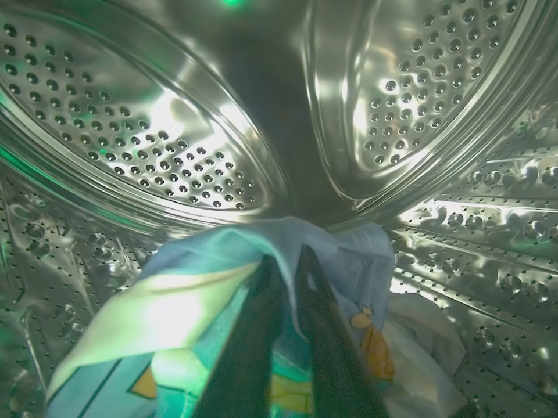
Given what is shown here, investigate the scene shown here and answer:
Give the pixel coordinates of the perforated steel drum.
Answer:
(160, 144)

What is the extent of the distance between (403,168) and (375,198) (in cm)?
4.2

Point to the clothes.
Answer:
(188, 301)

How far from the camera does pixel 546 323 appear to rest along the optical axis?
0.527 feet

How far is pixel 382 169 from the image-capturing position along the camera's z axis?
279 millimetres

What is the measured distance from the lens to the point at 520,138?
0.208 metres

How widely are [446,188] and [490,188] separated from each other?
3.8 cm

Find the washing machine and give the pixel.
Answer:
(536, 192)

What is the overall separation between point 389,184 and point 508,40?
0.148 m

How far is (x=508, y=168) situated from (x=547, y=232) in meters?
0.061

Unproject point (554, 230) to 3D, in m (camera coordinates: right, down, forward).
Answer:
(0.184, 0.015, 0.175)

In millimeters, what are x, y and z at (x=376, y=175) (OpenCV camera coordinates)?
(98, -34, 282)

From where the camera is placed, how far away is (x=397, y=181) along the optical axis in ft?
0.920

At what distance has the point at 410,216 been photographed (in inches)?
10.85

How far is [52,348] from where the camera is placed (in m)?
0.193

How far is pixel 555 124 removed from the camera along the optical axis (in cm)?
18.4

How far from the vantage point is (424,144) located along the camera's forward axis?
10.15 inches
